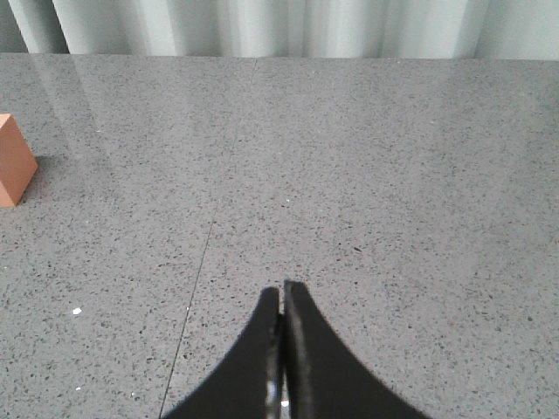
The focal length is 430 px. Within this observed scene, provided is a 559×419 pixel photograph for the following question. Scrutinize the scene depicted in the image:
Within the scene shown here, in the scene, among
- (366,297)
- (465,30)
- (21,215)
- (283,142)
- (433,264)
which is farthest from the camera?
(465,30)

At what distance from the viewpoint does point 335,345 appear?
0.270ft

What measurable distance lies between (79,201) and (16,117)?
0.192m

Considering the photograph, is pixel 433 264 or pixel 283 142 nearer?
pixel 433 264

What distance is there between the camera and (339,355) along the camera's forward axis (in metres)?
0.078

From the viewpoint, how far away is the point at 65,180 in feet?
1.375

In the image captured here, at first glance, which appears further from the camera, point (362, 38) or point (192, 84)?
point (362, 38)

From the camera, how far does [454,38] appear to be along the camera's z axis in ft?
1.949

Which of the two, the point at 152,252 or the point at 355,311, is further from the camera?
the point at 152,252

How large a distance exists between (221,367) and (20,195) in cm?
39.6

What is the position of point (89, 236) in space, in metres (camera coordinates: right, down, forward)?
(-0.157, 0.031, 0.363)

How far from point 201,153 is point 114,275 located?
0.164 m

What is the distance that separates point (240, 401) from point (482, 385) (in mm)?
253

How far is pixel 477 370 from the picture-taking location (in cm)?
27.2

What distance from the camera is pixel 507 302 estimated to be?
30.9 centimetres

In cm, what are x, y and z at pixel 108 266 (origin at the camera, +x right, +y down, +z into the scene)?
(-13.1, 5.3, 33.8)

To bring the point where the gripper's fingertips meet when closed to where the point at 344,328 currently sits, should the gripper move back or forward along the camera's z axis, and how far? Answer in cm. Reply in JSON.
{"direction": "forward", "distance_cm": 17.8}

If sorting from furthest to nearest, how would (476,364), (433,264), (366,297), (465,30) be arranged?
(465,30)
(433,264)
(366,297)
(476,364)

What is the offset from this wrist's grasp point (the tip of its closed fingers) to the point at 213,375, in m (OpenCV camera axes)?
(-0.014, -0.002, -0.043)

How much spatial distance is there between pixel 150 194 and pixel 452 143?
1.022 ft

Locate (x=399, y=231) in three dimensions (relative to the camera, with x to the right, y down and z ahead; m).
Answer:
(0.103, 0.027, 0.361)

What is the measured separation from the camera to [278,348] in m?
0.084

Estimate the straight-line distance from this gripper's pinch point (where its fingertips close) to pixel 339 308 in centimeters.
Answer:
20.0

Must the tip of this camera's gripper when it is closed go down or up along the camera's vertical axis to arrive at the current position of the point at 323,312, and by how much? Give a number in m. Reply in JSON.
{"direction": "down", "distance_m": 0.048}

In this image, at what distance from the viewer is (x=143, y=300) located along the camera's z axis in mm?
314

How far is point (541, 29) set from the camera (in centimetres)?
58.5

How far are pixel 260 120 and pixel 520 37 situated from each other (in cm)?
39.7
